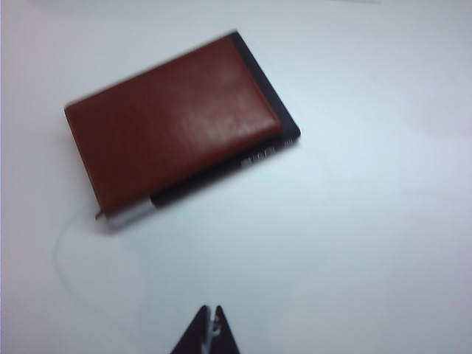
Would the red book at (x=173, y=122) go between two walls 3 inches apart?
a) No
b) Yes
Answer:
a) No
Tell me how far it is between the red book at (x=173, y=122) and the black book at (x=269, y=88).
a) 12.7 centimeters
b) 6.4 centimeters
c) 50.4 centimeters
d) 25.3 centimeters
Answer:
a) 12.7 centimeters
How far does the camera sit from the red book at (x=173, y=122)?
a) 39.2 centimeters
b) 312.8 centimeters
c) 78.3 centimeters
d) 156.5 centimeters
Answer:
a) 39.2 centimeters
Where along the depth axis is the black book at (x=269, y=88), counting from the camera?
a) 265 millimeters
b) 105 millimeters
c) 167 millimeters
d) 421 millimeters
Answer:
d) 421 millimeters
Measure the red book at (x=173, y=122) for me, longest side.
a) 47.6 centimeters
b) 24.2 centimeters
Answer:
b) 24.2 centimeters
